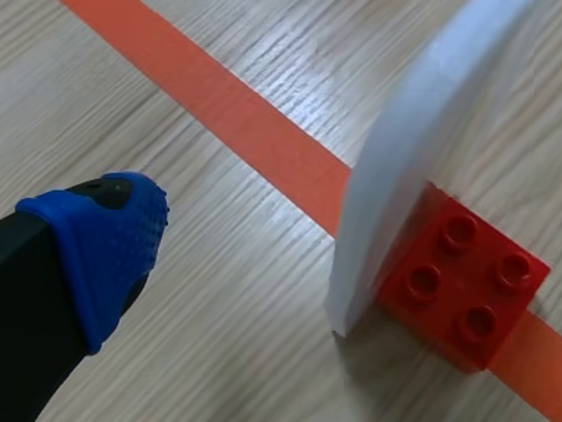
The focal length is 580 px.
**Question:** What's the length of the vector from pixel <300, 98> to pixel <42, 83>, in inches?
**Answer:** 3.6 in

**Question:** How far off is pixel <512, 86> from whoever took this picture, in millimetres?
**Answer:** 177 mm

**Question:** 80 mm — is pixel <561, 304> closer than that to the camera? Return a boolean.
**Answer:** false

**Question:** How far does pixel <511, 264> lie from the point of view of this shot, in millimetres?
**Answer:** 141 mm

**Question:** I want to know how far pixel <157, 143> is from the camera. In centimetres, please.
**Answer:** 19.2 cm

